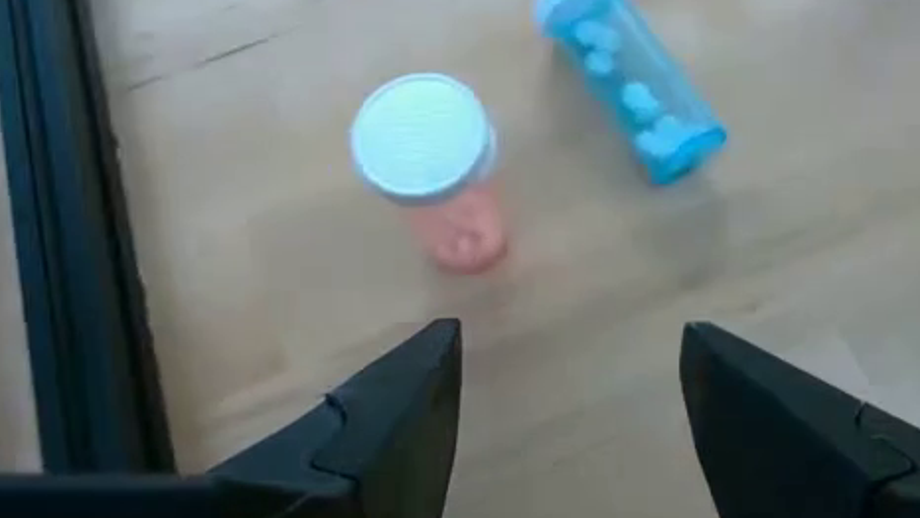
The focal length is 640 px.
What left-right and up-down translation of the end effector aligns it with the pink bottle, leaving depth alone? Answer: 3 cm left and 3 cm up.
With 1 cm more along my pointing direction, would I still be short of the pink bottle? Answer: Yes.
